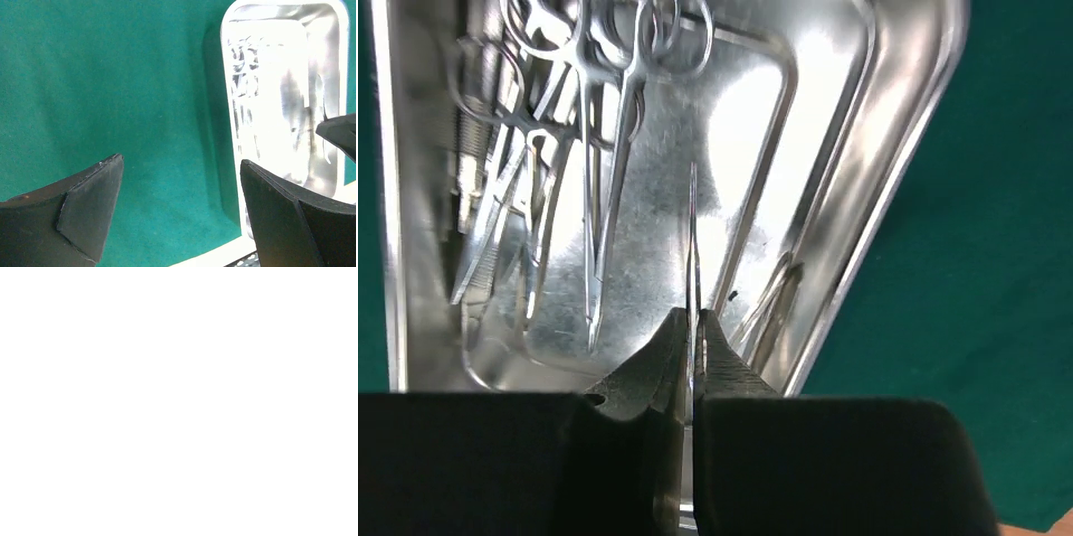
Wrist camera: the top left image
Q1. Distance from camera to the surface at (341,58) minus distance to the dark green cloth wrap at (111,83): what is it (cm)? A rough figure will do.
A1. About 6 cm further away.

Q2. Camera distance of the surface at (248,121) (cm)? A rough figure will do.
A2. The depth is 25 cm.

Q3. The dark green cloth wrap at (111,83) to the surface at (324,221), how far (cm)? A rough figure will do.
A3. ~17 cm

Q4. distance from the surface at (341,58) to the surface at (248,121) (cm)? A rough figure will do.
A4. Close to 12 cm.

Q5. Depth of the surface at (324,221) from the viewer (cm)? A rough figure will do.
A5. The surface at (324,221) sits about 6 cm away.

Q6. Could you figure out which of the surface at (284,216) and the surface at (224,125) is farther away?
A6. The more distant is the surface at (224,125).

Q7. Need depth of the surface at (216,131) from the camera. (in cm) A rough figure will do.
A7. Roughly 23 cm from the viewpoint.

